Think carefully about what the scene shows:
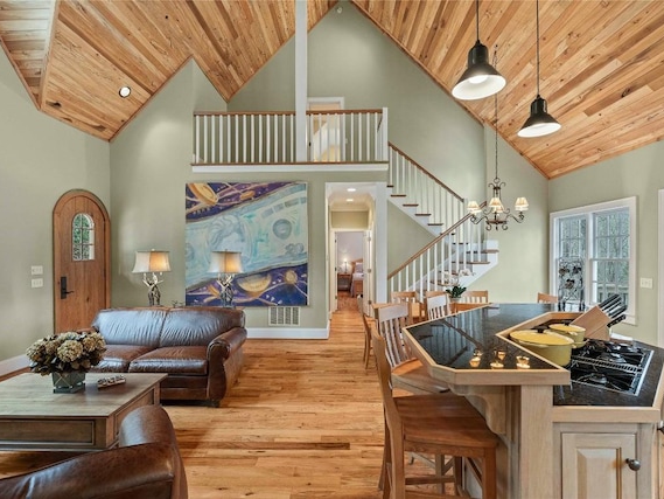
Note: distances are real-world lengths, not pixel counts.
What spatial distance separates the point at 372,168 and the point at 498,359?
4376 millimetres

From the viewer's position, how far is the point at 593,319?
1.92 meters

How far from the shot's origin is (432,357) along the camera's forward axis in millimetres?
1320

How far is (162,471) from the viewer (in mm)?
881

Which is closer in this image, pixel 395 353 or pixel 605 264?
pixel 395 353

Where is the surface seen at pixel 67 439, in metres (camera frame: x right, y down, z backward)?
(-1.52, 1.09, -2.00)

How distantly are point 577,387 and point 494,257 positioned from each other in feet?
15.8

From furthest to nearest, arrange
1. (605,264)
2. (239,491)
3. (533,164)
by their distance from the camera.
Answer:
(533,164) → (605,264) → (239,491)

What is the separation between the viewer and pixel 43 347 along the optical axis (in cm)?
220

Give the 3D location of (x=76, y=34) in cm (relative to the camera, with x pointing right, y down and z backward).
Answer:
(-296, -249, -404)

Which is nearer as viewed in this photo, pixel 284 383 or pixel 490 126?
pixel 284 383

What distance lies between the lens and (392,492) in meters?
1.45

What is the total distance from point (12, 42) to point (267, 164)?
10.3 ft

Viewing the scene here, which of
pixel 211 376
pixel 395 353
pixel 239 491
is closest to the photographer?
pixel 239 491

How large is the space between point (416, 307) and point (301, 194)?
241 centimetres

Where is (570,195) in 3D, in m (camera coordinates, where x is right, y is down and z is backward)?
(3.83, -0.86, -5.57)

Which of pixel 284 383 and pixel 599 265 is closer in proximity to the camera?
pixel 284 383

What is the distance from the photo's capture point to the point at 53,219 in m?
4.53

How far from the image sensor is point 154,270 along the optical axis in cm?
471

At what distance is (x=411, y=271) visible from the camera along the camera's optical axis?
594cm

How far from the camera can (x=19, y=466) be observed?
2210 mm

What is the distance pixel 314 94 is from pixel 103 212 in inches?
175

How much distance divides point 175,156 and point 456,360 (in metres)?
5.49
